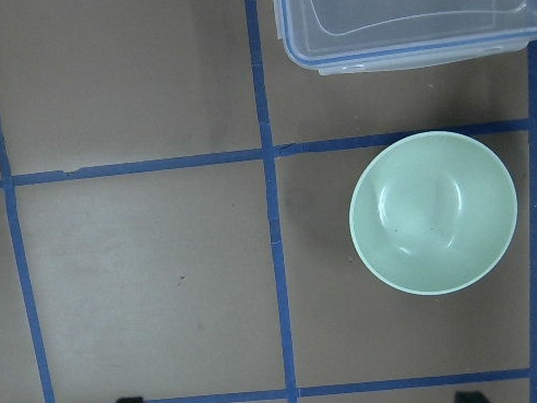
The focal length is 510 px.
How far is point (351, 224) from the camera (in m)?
0.416
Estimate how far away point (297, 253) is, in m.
0.480
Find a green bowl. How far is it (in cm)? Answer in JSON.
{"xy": [432, 214], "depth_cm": 46.3}
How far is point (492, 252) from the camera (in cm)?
42.4
